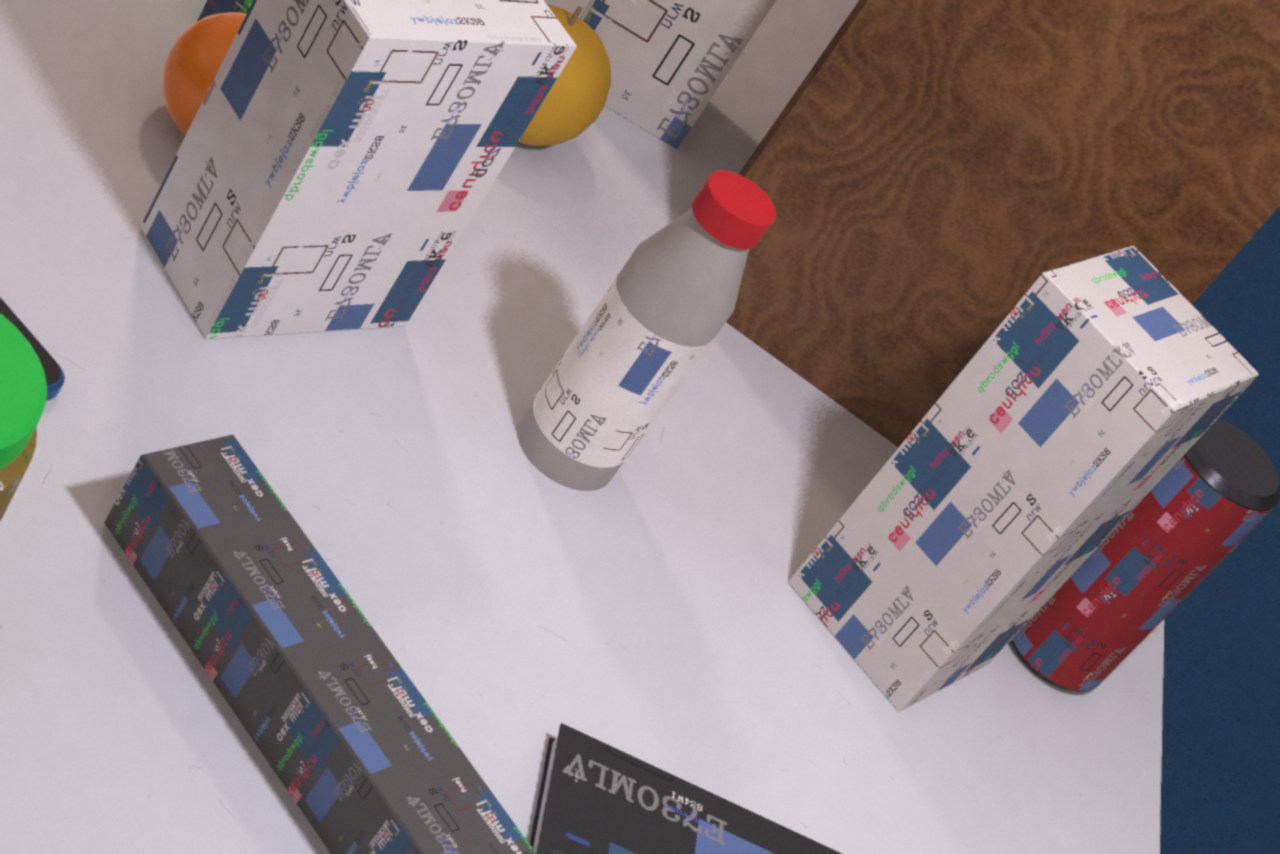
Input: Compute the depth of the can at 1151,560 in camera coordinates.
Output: 38.9 inches.
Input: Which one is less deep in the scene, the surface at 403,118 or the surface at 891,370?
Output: The surface at 403,118.
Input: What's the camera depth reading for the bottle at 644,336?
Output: 36.1 inches.
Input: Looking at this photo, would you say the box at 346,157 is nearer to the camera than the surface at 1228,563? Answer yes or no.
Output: Yes.
